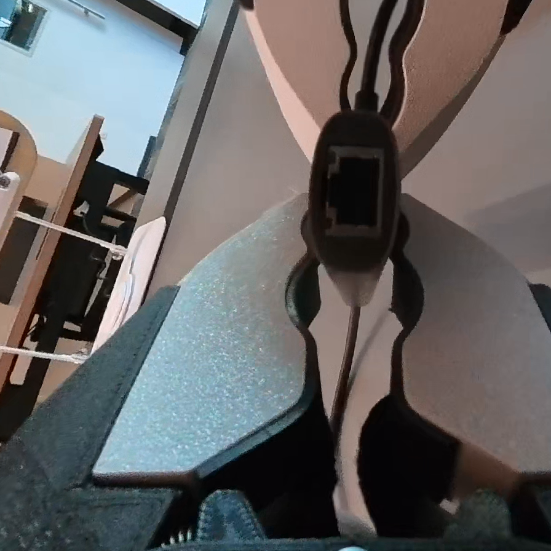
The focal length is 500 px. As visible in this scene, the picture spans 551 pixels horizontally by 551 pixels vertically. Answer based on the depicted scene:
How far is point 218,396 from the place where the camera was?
0.252 ft

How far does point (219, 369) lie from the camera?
81mm

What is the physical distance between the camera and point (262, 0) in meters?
0.114

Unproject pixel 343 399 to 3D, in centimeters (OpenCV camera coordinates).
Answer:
(3.3, 5.5, 22.6)

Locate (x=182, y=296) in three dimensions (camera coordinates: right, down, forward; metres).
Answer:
(-0.016, 0.003, 0.097)

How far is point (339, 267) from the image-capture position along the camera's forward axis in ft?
0.262

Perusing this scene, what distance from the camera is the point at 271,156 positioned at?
15.50 inches

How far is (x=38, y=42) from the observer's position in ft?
15.000

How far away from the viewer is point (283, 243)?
10.7cm

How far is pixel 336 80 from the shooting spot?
122 millimetres

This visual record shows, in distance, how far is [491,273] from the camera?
0.298 feet
